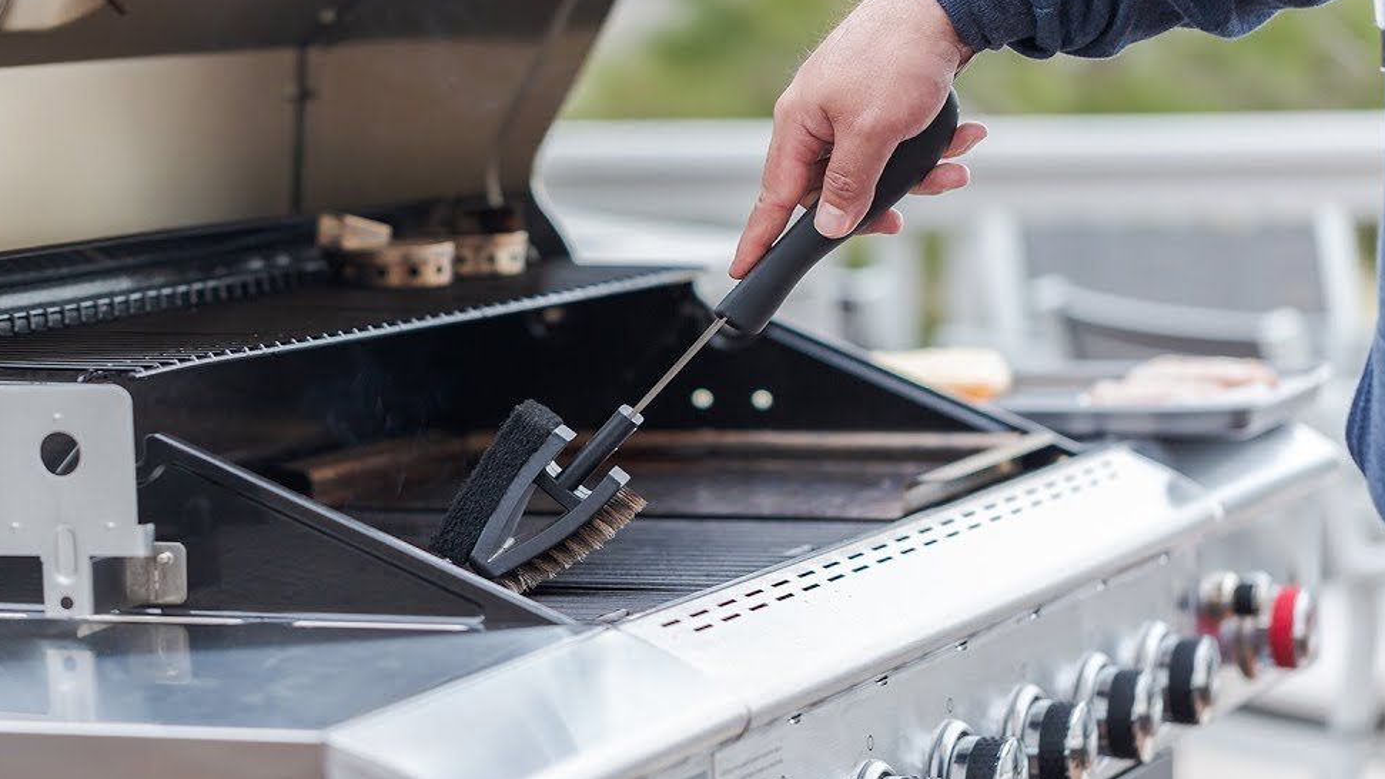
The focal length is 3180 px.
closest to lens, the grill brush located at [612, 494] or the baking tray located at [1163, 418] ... the grill brush
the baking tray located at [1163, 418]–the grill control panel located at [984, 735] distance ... 55 cm
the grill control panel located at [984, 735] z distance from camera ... 204 cm
